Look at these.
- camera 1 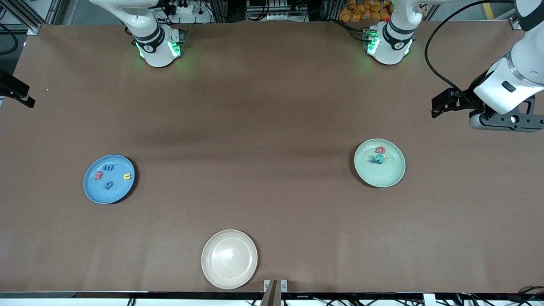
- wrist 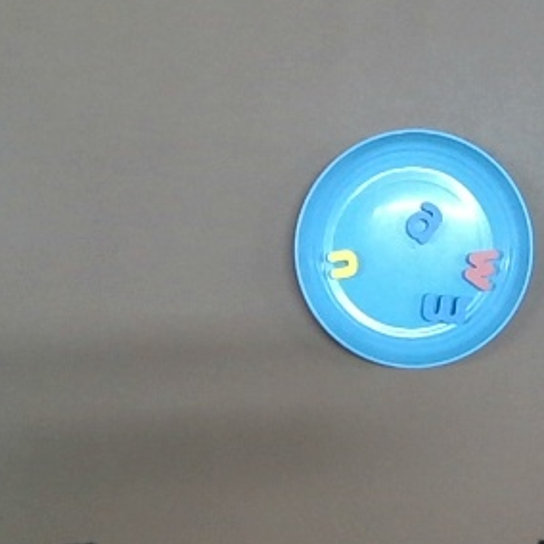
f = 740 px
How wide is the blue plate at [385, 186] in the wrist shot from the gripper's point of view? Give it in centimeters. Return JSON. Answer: {"result_cm": 19.9}
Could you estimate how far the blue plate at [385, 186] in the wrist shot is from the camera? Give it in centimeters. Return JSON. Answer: {"result_cm": 62.6}
